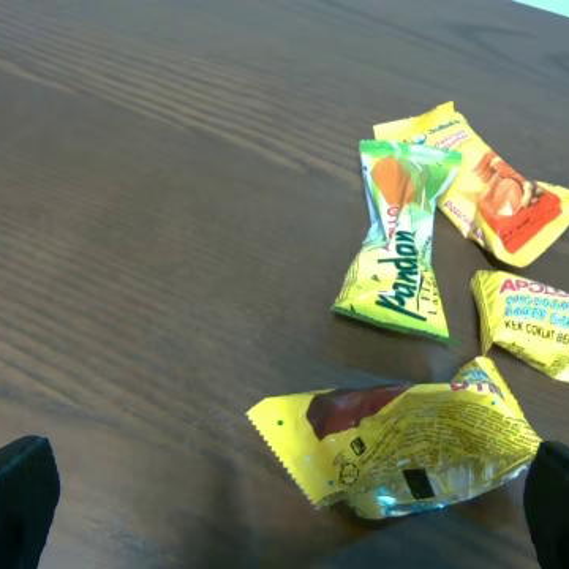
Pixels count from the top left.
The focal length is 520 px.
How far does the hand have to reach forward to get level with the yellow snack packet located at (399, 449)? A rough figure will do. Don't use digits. sixty-seven millimetres
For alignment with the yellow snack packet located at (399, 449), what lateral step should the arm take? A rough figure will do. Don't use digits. right forty millimetres
